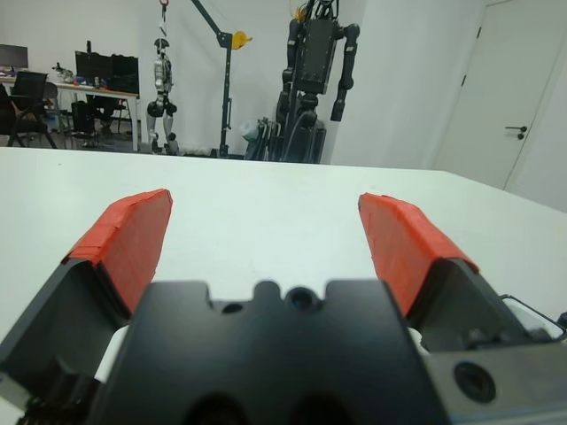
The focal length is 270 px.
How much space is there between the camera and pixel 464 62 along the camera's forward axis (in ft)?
8.442

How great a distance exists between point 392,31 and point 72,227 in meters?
3.066

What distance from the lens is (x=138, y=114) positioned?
10.065 ft

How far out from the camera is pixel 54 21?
297.8 cm

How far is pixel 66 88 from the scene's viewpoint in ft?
9.251

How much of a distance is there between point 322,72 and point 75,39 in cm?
325.5

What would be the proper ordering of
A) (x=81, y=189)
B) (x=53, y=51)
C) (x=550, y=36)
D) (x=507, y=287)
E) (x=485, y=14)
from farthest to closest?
1. (x=53, y=51)
2. (x=485, y=14)
3. (x=550, y=36)
4. (x=81, y=189)
5. (x=507, y=287)

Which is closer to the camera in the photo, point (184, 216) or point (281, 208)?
point (184, 216)

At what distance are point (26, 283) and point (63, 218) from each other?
0.108 metres

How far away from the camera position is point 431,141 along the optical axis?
2.871 m

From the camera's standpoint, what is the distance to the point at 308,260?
269 millimetres

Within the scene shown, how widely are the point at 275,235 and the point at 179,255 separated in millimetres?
113

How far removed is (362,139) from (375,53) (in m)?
0.770

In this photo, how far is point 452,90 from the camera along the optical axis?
267.1 cm

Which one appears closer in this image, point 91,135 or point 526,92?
point 526,92

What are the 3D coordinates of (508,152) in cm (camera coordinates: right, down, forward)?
(203.0, -58.5, 219.6)

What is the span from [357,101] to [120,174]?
2714 millimetres

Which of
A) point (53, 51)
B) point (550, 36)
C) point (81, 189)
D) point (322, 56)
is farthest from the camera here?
point (53, 51)

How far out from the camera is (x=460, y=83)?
2.647 meters

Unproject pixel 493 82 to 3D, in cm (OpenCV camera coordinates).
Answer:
(200.7, -124.0, 231.2)

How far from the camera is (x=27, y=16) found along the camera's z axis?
9.555ft

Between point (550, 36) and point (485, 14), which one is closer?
point (550, 36)

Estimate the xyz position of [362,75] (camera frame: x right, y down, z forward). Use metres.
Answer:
(0.914, -1.396, 2.530)
